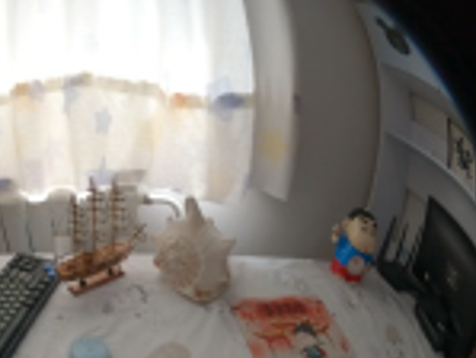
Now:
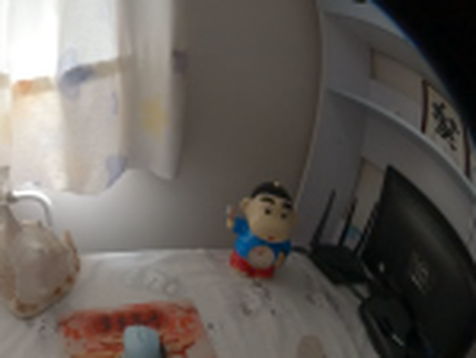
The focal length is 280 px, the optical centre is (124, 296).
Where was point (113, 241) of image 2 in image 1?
hidden
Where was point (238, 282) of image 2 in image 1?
[340, 285]
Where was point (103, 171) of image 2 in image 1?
[242, 186]
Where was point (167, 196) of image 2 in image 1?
[273, 214]
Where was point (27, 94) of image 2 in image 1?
[182, 106]
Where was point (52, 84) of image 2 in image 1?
[202, 103]
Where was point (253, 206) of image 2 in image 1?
[353, 224]
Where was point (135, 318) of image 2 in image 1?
[287, 306]
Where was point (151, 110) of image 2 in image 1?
[272, 140]
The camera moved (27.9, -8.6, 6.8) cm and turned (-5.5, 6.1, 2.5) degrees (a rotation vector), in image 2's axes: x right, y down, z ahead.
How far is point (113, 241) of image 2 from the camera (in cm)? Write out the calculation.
In image 1: hidden, so can't triangulate
Depth by eye ≈ 88.1 cm
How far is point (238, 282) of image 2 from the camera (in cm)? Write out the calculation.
In image 1: (340, 285)
Lens distortion: too large to triangulate
Depth by eye ≈ 59.2 cm
